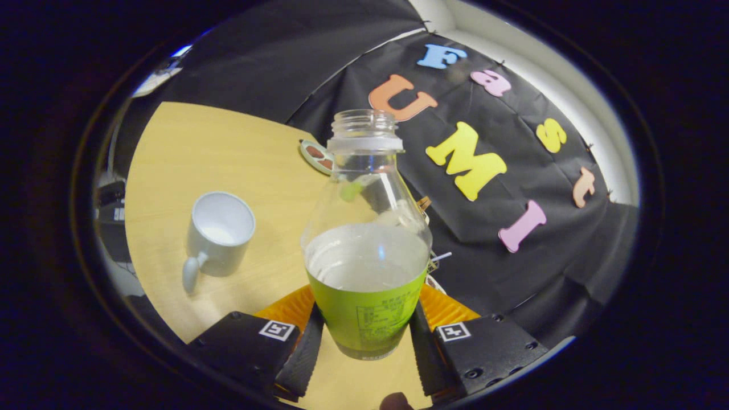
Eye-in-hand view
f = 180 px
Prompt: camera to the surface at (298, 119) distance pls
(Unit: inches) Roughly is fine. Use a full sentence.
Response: The camera is separated from the surface at (298, 119) by 36 inches.

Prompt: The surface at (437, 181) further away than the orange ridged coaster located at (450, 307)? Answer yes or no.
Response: Yes.

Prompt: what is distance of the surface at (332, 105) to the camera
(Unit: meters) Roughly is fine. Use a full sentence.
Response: The range from the camera to the surface at (332, 105) is 0.84 meters.

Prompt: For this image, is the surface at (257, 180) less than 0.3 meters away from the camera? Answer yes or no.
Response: No.

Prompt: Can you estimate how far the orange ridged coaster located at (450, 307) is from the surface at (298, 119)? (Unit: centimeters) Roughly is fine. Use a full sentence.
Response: As the crow flies, the surface at (298, 119) to the orange ridged coaster located at (450, 307) is 118 centimeters.

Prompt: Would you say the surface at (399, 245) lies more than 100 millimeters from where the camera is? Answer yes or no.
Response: No.

